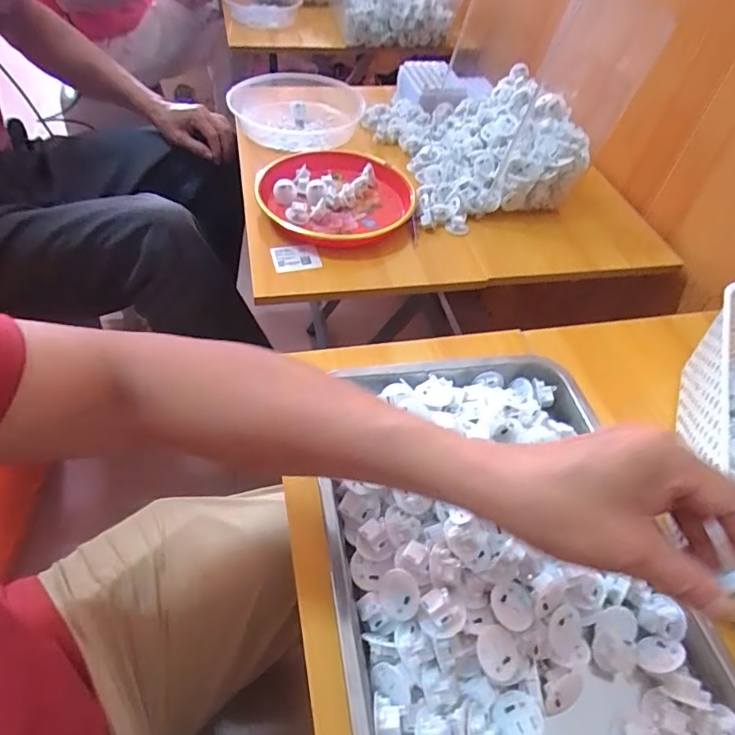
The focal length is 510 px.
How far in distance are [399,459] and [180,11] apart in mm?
1449

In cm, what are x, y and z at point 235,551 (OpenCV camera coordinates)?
(-11.9, 16.6, 45.3)

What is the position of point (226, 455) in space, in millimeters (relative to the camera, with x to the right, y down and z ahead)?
(-88, 55, 315)

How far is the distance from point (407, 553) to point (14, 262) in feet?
2.264

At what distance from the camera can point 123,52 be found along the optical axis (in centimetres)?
119.3

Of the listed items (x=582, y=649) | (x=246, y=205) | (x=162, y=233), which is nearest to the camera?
(x=582, y=649)

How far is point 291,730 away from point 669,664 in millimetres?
590

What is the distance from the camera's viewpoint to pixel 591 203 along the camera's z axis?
0.825 m

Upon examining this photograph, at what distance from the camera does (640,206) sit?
33.65 inches

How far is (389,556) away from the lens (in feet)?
1.245

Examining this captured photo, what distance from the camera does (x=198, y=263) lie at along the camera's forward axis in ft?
2.404

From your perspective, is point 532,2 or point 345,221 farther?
point 532,2

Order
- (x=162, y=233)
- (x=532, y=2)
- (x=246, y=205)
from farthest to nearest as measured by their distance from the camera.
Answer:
1. (x=532, y=2)
2. (x=246, y=205)
3. (x=162, y=233)

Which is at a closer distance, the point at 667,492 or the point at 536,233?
the point at 667,492

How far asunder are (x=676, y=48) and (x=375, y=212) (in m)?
0.430

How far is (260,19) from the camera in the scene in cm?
122.5

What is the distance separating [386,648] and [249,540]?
170mm

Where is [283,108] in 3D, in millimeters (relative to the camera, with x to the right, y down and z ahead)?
(-155, -476, 930)

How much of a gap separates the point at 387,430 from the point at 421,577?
0.146 metres

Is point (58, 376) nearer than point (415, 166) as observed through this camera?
Yes

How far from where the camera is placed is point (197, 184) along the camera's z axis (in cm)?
90.0

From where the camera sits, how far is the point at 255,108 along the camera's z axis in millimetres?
937

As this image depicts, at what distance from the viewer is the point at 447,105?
2.946 feet
